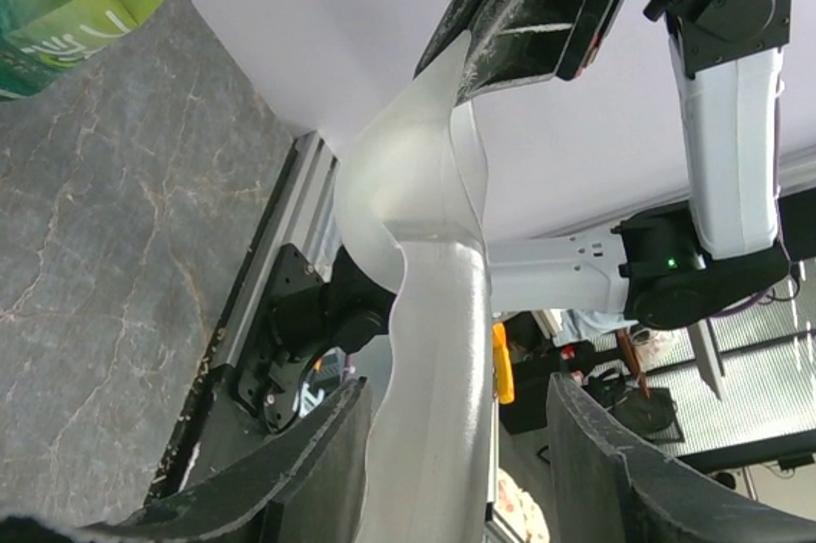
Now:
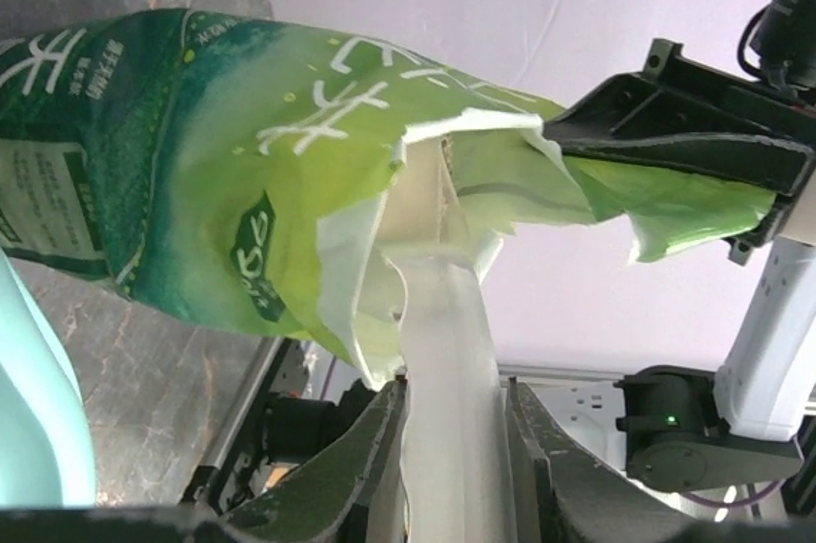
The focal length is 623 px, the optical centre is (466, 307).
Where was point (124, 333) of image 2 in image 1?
[56, 229]
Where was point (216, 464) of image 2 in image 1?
[228, 362]
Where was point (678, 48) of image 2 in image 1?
out of view
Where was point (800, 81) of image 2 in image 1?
out of view
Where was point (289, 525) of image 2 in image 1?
on the gripper
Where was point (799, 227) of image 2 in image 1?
out of view
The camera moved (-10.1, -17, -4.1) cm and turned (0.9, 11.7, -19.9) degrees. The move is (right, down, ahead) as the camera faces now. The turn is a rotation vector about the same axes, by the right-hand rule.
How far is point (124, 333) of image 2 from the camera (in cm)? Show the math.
Match in image 1: (56, 229)
Lens distortion: small
Without the rotation = (56, 229) rotated by (-0.9, -11.7, 19.9) degrees = (-90, 45)
Parallax in y = 45 − 333 = -288 px
Pixels from centre = 45 − 307 = -262 px
Depth = (focal length × move down − pixels from centre × move ahead) / parallax = (623 × (-17) − (-262) × (-4.1)) / (-288) = (-10591 − 1074.2) / (-288) = -11665.2 / (-288) = 40.5 cm
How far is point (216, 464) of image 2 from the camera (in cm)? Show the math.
Match in image 1: (228, 362)
Lens distortion: small
Without the rotation = (228, 362) rotated by (-0.9, -11.7, 19.9) degrees = (63, 261)
Parallax in y = 261 − 464 = -203 px
Pixels from centre = 261 − 307 = -46 px
Depth = (focal length × move down − pixels from centre × move ahead) / parallax = (623 × (-17) − (-46) × (-4.1)) / (-203) = (-10591 − 188.6) / (-203) = -10779.6 / (-203) = 53.1 cm
